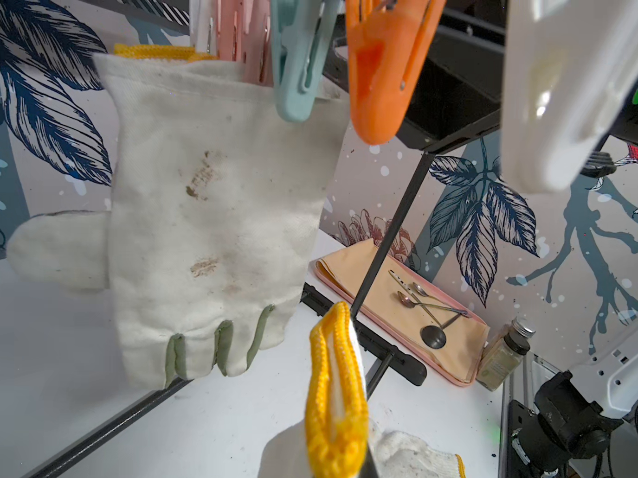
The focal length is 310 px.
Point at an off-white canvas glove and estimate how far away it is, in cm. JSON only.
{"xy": [197, 250], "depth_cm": 18.2}
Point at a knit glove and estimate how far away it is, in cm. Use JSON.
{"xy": [422, 474], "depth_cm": 38.3}
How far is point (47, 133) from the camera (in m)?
0.449
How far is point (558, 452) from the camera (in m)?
0.445
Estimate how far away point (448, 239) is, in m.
0.776
